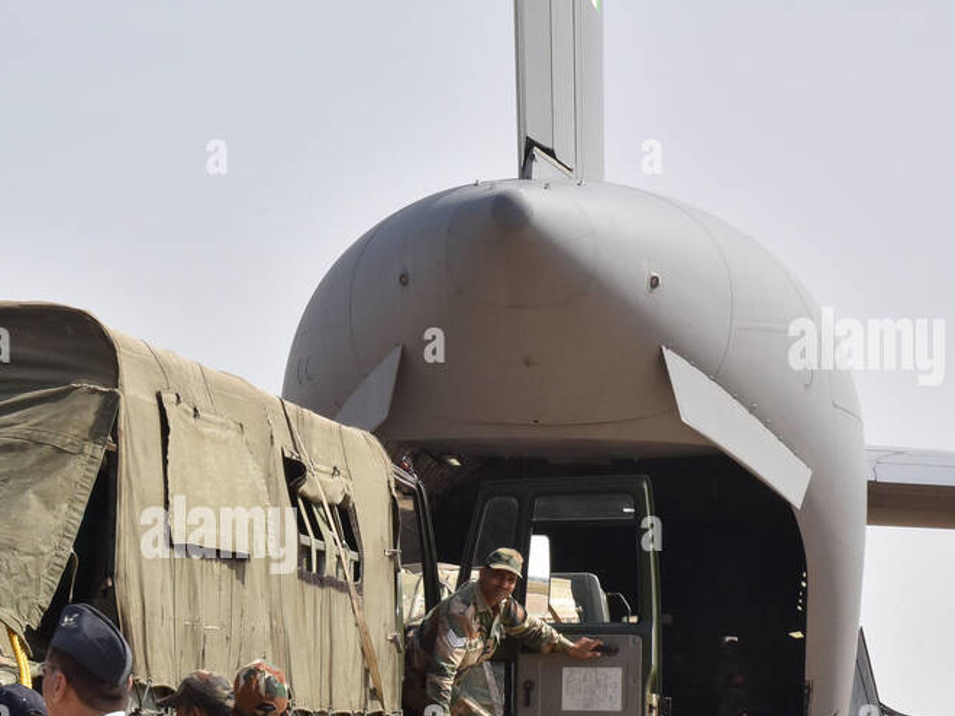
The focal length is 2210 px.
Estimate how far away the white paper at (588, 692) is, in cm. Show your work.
Opposite edges: (561, 689), (624, 689)
Actual size ≈ 35.7 cm
Size in the image = 624 − 561 = 63 px
Distance from the camera = focal length × actual size / size in the image = 2210 × 35.7 / 63 = 1252.3 cm
